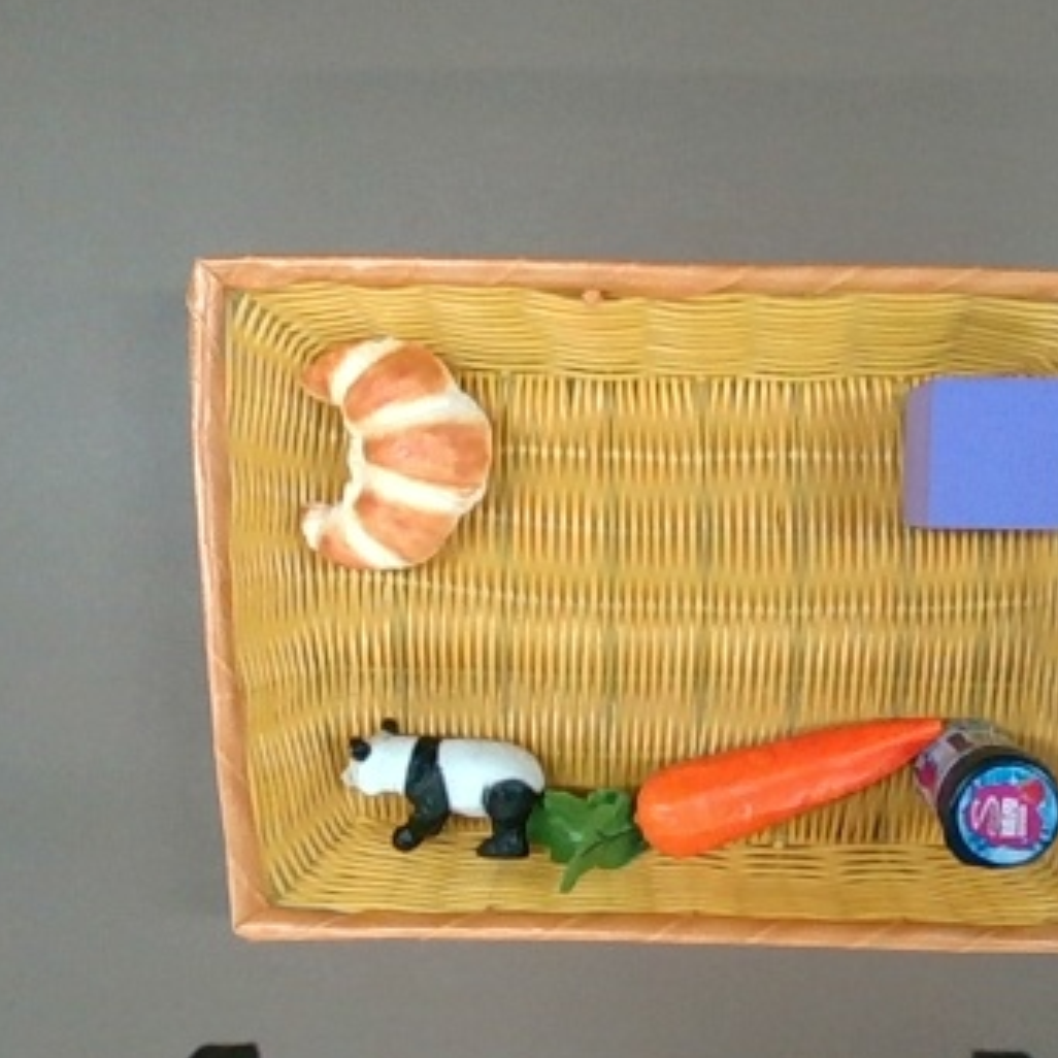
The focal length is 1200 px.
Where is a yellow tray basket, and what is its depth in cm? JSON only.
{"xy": [685, 576], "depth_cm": 55.1}
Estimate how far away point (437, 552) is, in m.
0.545
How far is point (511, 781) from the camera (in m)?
0.528
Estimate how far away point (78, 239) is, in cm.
53.5
